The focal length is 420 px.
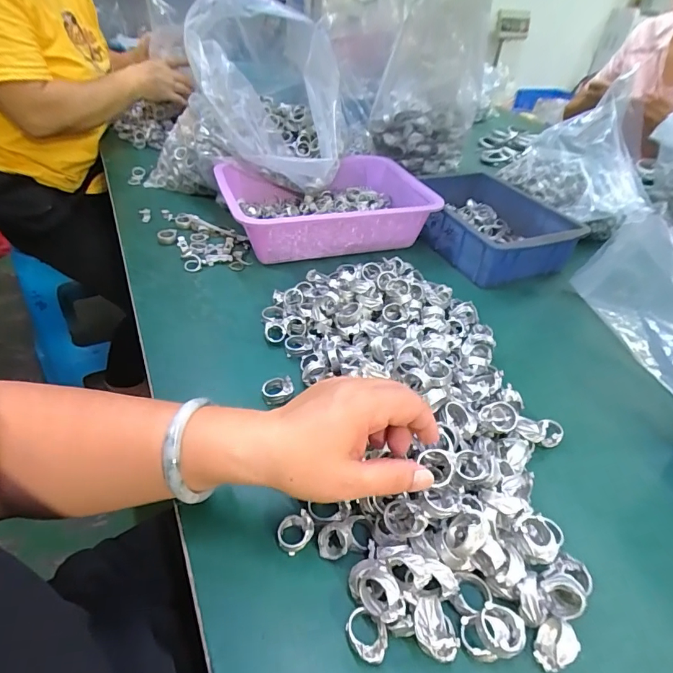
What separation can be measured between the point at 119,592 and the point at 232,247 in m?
0.424

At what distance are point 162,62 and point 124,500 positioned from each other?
85.7cm

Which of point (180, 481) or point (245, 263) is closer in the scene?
point (180, 481)

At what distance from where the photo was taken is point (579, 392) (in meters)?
0.456

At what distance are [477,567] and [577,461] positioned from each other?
166mm

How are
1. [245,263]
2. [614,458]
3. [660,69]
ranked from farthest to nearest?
[660,69], [245,263], [614,458]

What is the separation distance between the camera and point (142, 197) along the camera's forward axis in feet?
2.354

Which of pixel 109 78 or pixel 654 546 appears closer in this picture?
pixel 654 546

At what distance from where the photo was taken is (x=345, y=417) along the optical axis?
0.251m

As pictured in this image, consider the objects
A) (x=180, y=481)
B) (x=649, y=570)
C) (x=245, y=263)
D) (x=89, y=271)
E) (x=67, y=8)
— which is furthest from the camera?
(x=89, y=271)

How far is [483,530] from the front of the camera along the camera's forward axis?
0.900 feet

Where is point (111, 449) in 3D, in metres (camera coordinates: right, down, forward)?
(-0.147, 0.074, 0.277)

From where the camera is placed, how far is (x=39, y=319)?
1068 millimetres

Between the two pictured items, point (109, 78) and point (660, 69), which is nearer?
point (109, 78)

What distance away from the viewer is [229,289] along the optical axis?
53.1 cm

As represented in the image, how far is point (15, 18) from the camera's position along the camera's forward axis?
2.088 feet

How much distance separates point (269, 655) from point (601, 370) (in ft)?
1.440

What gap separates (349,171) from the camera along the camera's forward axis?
2.362 ft

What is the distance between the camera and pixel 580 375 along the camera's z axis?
47.4cm

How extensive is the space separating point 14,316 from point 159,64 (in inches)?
43.49

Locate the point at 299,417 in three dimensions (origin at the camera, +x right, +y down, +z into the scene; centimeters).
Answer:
(-2.3, 5.1, 26.2)

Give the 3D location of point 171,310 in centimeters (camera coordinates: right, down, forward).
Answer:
(-19.2, -3.1, 49.1)

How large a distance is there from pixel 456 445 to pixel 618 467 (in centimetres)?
17.3
